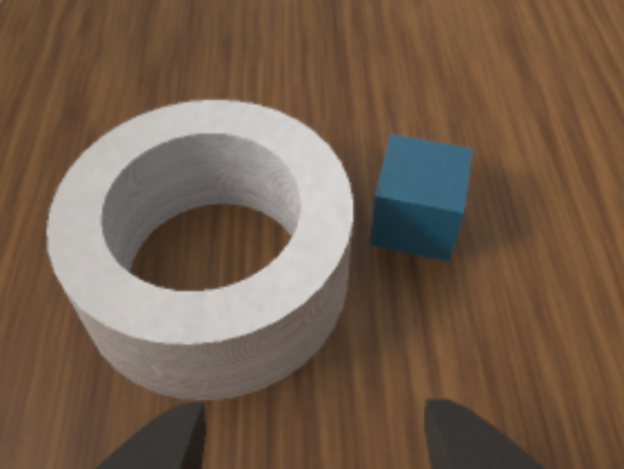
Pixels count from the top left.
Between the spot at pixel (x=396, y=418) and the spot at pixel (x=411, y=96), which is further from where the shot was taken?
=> The spot at pixel (x=411, y=96) lies farther out.
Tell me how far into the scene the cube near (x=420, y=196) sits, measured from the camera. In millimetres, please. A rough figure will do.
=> Depth: 273 millimeters.
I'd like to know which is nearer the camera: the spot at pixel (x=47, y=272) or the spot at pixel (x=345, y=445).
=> The spot at pixel (x=345, y=445) is closer.
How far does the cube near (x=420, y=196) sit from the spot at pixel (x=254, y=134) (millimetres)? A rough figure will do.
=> Roughly 73 millimeters in a straight line.
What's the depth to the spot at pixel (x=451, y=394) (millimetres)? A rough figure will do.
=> 263 millimeters or so.
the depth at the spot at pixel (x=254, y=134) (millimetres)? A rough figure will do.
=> Maybe 277 millimeters.
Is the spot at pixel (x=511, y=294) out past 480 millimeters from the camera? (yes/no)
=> no
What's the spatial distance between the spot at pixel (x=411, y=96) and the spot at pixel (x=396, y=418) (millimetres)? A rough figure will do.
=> About 177 millimeters apart.
